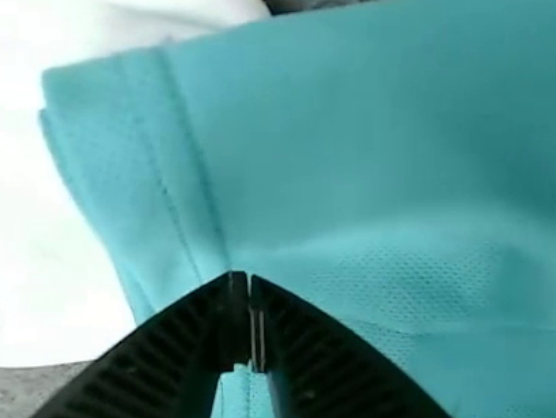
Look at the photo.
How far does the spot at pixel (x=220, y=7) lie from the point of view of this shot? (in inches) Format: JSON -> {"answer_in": 4.7}
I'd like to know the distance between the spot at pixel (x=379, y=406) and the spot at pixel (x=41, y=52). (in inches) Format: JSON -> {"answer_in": 3.7}
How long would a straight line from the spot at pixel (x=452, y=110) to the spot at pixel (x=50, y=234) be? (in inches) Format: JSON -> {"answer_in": 3.8}
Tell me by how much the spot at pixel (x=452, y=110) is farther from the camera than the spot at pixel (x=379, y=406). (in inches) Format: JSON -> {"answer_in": 1.5}
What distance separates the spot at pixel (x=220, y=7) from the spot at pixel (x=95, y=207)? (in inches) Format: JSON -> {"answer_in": 2.1}
